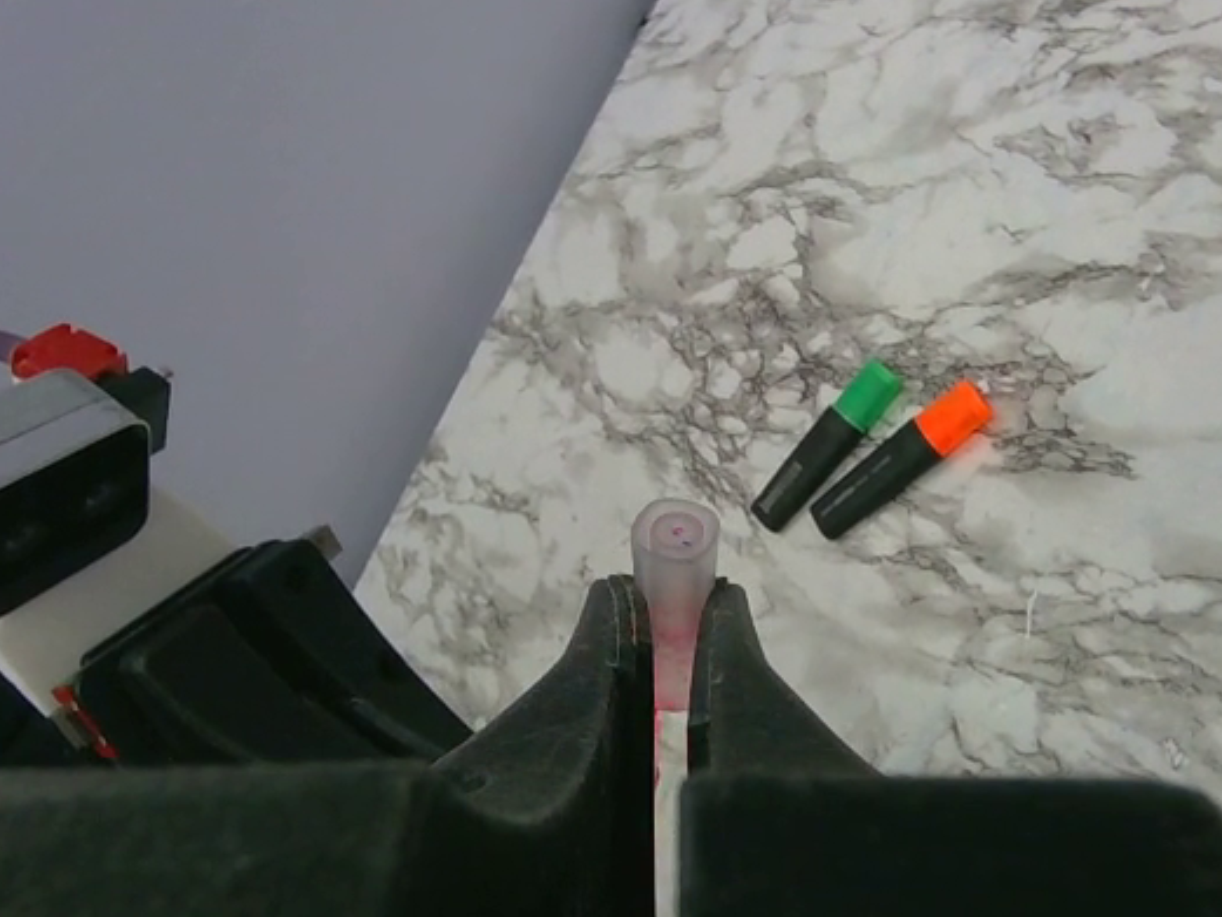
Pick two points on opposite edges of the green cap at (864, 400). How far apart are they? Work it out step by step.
True size ~ 3.3 cm
Opposite edges: (849, 420), (888, 371)
Size in the image = sqrt((888 - 849)**2 + (420 - 371)**2) = 63 px
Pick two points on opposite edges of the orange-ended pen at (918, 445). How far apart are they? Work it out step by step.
True size ~ 10.5 cm
Opposite edges: (816, 525), (981, 397)
Size in the image = sqrt((981 - 816)**2 + (525 - 397)**2) = 209 px
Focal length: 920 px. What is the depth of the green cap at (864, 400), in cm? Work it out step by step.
Distance = focal length * true size / size in the image = 920 * 3.3 / 63 = 48.2 cm
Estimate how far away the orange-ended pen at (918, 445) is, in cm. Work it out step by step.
Distance = focal length * true size / size in the image = 920 * 10.5 / 209 = 46.2 cm
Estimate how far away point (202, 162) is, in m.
0.65
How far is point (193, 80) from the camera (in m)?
0.64
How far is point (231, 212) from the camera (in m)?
0.67
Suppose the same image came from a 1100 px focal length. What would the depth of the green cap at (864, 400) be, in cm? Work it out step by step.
Distance = focal length * true size / size in the image = 1100 * 3.3 / 63 = 57.6 cm
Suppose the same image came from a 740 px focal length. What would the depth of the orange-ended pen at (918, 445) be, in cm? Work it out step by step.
Distance = focal length * true size / size in the image = 740 * 10.5 / 209 = 37.2 cm
